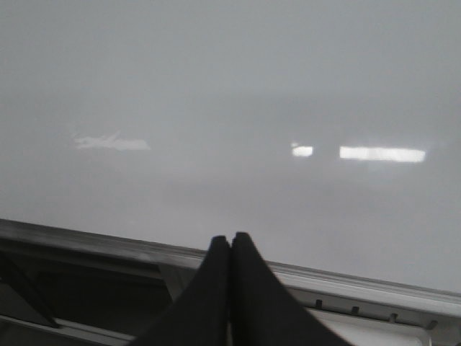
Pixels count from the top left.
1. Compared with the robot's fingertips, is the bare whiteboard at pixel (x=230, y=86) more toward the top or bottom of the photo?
top
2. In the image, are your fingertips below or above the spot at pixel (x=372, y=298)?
above
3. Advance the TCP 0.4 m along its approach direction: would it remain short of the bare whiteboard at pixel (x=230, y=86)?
no
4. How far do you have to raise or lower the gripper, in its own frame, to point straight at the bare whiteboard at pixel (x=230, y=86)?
0.029 m up
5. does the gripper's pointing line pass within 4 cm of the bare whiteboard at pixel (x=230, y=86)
yes
